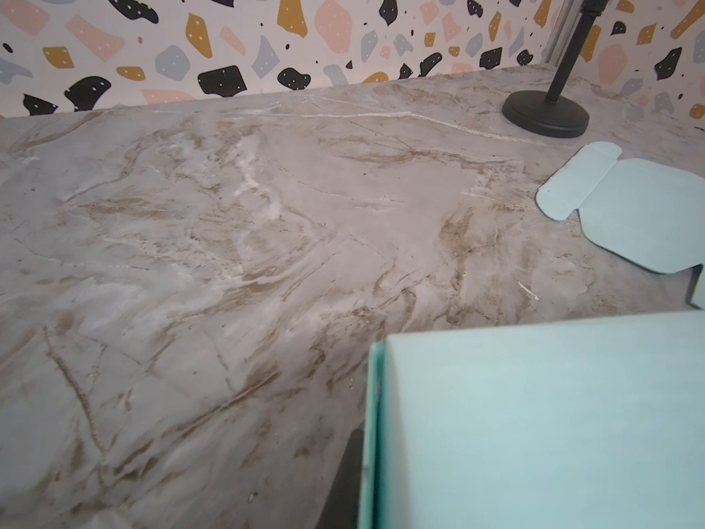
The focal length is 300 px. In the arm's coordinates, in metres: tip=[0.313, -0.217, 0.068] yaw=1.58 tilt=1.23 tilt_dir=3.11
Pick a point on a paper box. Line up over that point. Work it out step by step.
Paper box: pixel (578, 421)
Where the gripper would land: (362, 490)
Gap right in the image ≈ 0.037 m
Gap up in the image ≈ -0.006 m (measured parallel to the ground, though from here the point appears above the landing spot)
Image right, in the arm's axes = (cos(yaw), sin(yaw)) = (cos(1.58), sin(1.58)) = (-0.009, 1.000)
Image up, in the arm's axes = (-sin(yaw), cos(yaw)) = (-1.000, -0.009)
Move = gap right × image right + gap up × image up = 0.037 × (-0.009, 1.000) + (-0.006) × (-1.000, -0.009) = (0.006, 0.037) m
Goal = tip + move = (0.313, -0.217) + (0.006, 0.037) = (0.319, -0.180) m
Length of the move = √(0.006² + 0.037²) = 0.037 m
Lined up already (within 0.02 m)? 0.037 ≥ 0.02, so no
